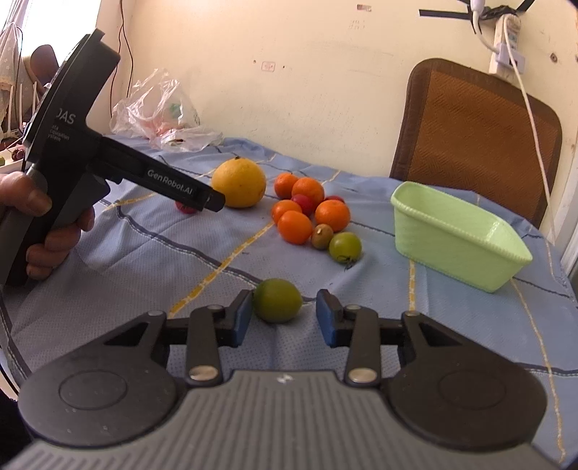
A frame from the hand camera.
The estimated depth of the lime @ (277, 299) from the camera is 15.3 centimeters.
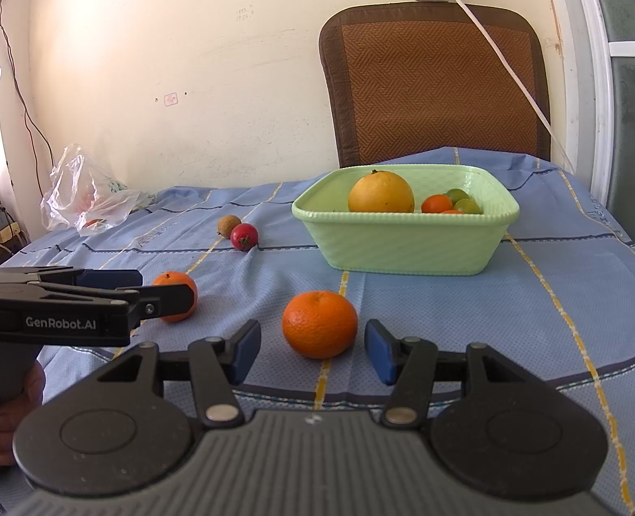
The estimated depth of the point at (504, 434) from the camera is 4.5 centimeters.
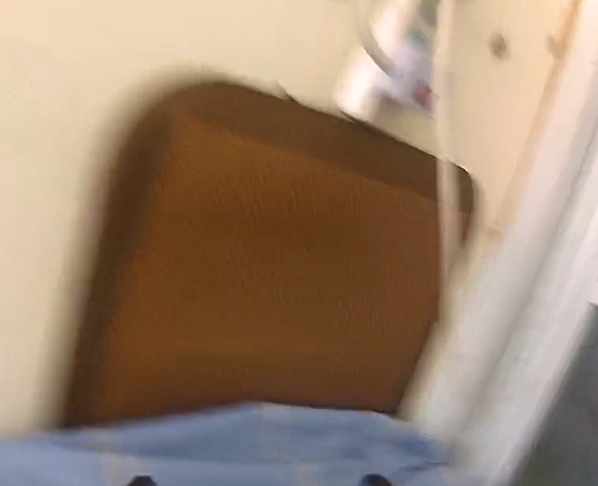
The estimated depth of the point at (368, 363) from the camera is 55.8 centimeters.
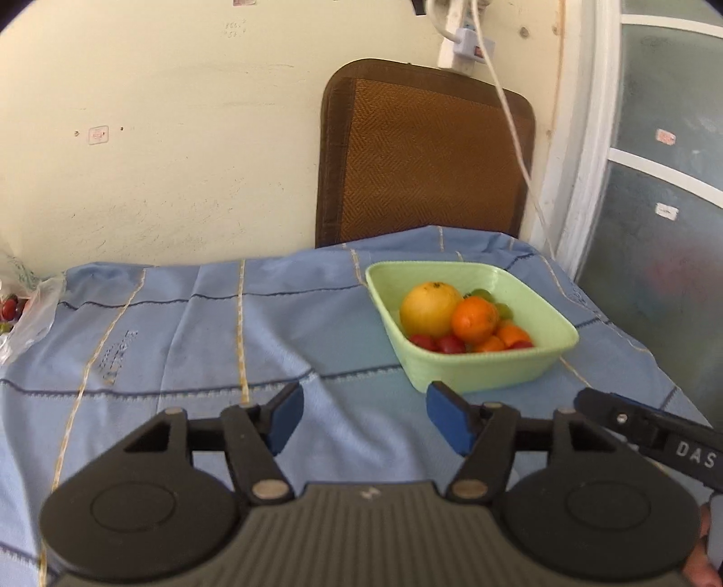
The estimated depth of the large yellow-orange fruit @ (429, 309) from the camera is 29.3 centimeters.
